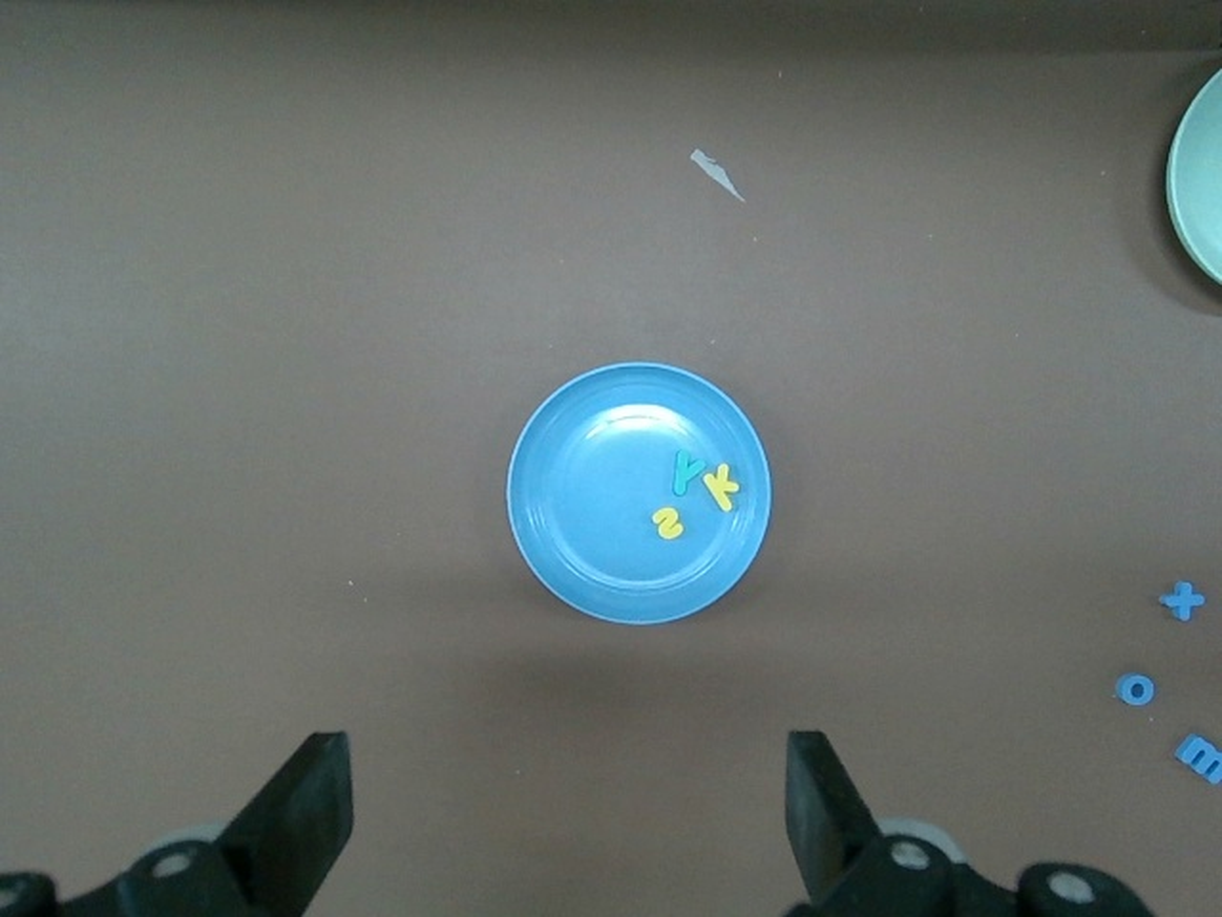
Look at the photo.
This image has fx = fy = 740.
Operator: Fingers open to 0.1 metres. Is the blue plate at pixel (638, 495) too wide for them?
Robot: Yes.
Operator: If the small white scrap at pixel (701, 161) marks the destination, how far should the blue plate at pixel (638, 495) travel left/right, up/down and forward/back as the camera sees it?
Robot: Right by 0.049 metres, up by 0.258 metres, back by 0.005 metres.
